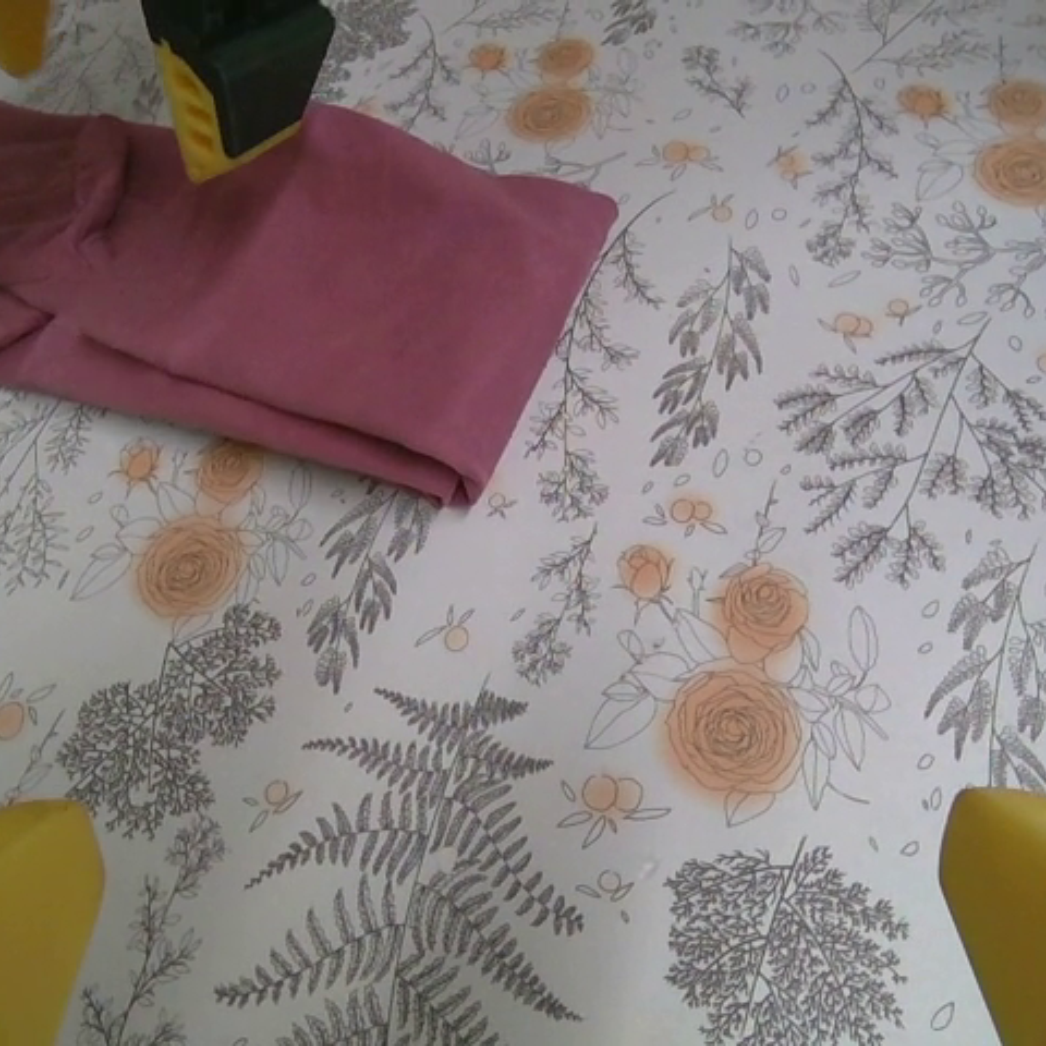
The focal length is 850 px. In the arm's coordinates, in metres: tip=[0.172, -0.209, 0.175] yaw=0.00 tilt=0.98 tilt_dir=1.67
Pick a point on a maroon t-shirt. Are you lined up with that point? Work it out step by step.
Maroon t-shirt: at (299, 284)
Where the gripper would land if it went straight down: (605, 938)
Gap right in the image ≈ -0.108 m
Gap up in the image ≈ 0.247 m
Image right, in the arm's axes = (cos(yaw), sin(yaw)) = (cos(0.00), sin(0.00)) = (1.000, 0.000)
Image up, in the arm's axes = (-sin(yaw), cos(yaw)) = (0.000, 1.000)
Move = gap right * image right + gap up * image up = -0.108 * (1.000, 0.000) + 0.247 * (0.000, 1.000) = (-0.108, 0.247) m
Target = tip + move = (0.172, -0.209) + (-0.108, 0.247) = (0.064, 0.038) m
Length of the move = sqrt((-0.108)^2 + 0.247^2) = 0.270 m
Lined up (within 0.02 m)? 0.270 >= 0.02, so no
